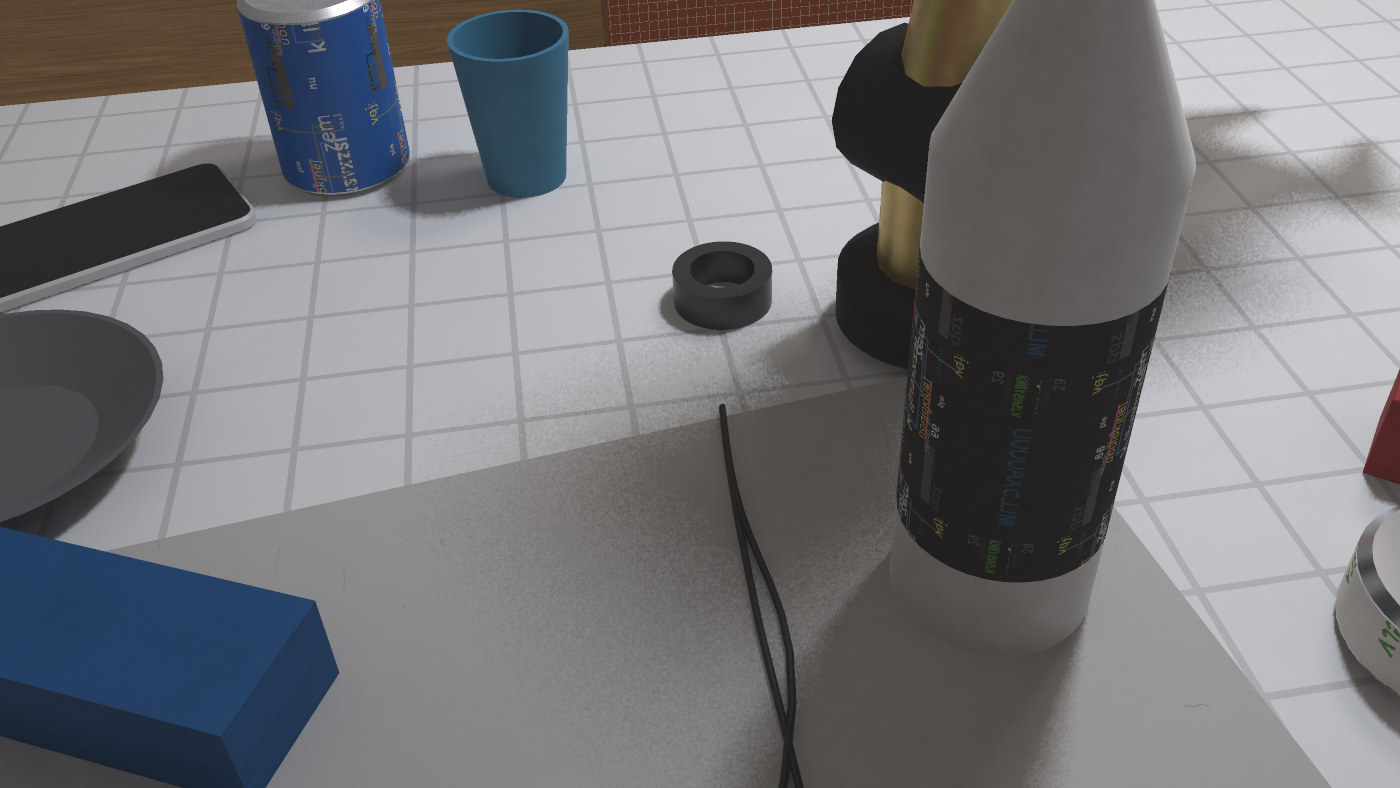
- Check which of the point at [270, 268] and the point at [878, 97] is farther from the camera.
[1] the point at [878, 97]
[2] the point at [270, 268]
- 2
- From this vantage point, how far off is the cup @ [515, 97]?
[1] 0.681 metres
[2] 0.305 metres
[3] 0.455 metres
[4] 0.204 metres
- 1
- the point at [942, 498] or the point at [1132, 205] nearer to camera
[1] the point at [942, 498]
[2] the point at [1132, 205]
- 2
